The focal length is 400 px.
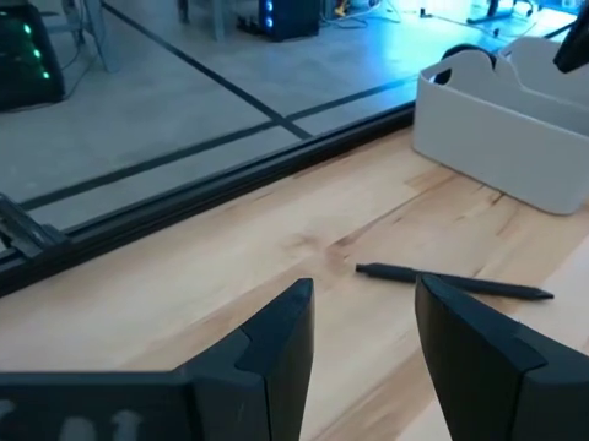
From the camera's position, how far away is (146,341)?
248 mm

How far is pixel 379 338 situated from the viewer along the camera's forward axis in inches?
9.86

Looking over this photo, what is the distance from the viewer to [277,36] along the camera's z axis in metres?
3.125

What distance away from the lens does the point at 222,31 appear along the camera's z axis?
3.110 meters

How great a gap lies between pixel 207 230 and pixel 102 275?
0.080 metres

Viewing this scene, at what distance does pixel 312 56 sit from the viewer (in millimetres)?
2928

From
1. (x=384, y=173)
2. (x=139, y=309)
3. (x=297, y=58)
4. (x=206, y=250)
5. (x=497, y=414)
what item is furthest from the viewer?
(x=297, y=58)

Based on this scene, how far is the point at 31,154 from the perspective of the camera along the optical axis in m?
1.885

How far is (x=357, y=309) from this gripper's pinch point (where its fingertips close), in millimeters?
167

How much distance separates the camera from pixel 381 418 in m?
0.212

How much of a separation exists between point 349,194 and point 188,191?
0.141m

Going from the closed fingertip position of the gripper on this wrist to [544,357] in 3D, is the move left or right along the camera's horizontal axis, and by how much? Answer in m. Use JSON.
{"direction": "right", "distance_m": 0.020}

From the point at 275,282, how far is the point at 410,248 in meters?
0.113

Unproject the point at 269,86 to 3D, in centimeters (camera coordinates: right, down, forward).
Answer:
(-15.2, -83.7, 250.7)

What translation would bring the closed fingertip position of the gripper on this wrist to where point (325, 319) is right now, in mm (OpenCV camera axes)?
(2, 45, 153)

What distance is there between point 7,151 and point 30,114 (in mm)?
359

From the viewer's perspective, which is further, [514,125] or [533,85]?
[533,85]

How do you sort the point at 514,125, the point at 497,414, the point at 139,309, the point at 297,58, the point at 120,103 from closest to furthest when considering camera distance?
the point at 497,414 < the point at 139,309 < the point at 514,125 < the point at 120,103 < the point at 297,58

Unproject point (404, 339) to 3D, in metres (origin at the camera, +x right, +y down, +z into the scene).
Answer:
(0.071, 0.077, 0.250)

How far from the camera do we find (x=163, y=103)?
2.300 meters

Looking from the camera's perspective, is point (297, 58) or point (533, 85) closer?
point (533, 85)

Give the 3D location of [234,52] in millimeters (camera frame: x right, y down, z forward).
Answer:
(-429, -1232, 2952)

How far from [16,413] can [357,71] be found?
2956 millimetres

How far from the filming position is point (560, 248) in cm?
31.8

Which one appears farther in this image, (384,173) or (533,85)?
(533,85)

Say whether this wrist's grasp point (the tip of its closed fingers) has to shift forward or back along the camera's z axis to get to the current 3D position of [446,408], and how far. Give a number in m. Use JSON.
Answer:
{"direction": "back", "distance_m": 0.025}

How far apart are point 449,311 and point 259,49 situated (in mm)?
3201
